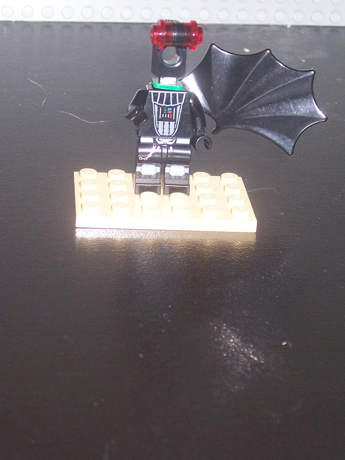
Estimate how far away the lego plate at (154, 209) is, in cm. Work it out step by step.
Endpoints: (74, 199), (251, 203)
Physical size ≈ 4.8 cm
Size in pixels = sqrt((251 - 74)^2 + (203 - 199)^2) = 177 px
Focal length ≈ 1320 px
Distance = focal length * physical size / size in pixels = 1320 * 4.8 / 177 = 35.8 cm
